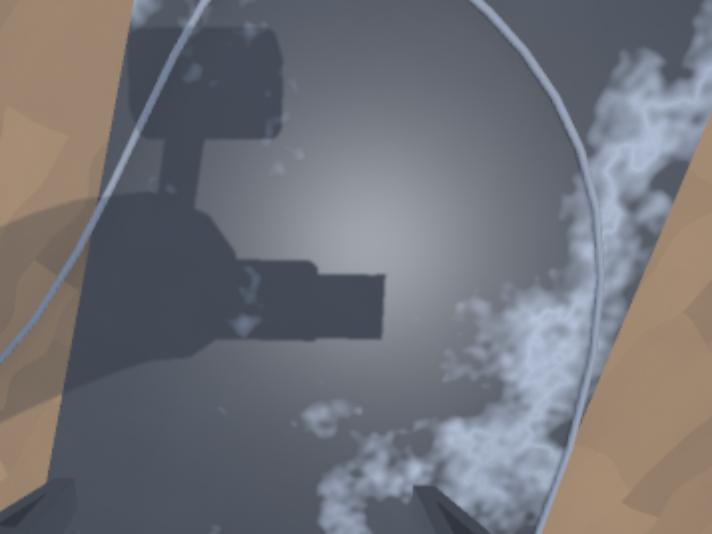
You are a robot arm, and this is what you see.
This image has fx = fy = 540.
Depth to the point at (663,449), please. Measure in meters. Roughly 0.263 m.
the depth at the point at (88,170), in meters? About 0.216 m.
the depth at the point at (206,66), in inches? It's about 8.5 in away.
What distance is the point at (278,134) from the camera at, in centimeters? Approximately 22.2 cm.
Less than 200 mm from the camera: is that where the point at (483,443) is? no
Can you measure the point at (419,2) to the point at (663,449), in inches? Roughly 8.7 in.
